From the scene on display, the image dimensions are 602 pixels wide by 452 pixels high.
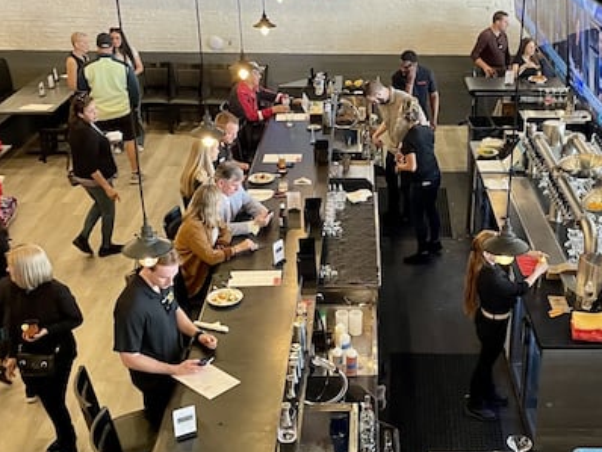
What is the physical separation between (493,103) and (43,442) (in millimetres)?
7394

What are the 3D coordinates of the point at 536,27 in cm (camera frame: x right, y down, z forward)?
(263, -222, 935)

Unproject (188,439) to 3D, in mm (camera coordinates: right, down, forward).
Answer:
(-555, 1064, 4317)

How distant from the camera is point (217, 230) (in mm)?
6104

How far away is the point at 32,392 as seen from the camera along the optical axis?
536 cm

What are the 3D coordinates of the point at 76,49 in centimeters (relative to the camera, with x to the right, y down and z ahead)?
(-257, -204, 1030)

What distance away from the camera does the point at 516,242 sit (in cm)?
466

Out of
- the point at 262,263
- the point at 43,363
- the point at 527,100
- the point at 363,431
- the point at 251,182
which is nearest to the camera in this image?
the point at 363,431

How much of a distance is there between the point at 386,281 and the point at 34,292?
3.67m

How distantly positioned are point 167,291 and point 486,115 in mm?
6221

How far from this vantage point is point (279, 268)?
6.06 m

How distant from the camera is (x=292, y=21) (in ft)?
40.0

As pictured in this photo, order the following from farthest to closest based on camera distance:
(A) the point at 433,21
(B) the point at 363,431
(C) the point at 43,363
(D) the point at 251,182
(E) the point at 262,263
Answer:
(A) the point at 433,21 → (D) the point at 251,182 → (E) the point at 262,263 → (C) the point at 43,363 → (B) the point at 363,431

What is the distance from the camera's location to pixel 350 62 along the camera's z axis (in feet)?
40.2

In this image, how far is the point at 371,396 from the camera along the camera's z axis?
4.76 meters

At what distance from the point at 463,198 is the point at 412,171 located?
2064mm

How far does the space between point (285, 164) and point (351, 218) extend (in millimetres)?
1400

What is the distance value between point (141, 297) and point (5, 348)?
42.6 inches

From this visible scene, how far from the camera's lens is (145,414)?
16.6ft

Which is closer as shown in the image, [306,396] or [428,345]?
[306,396]

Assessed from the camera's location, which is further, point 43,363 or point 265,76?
point 265,76

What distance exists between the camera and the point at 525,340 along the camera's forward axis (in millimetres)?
5804

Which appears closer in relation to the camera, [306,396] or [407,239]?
[306,396]
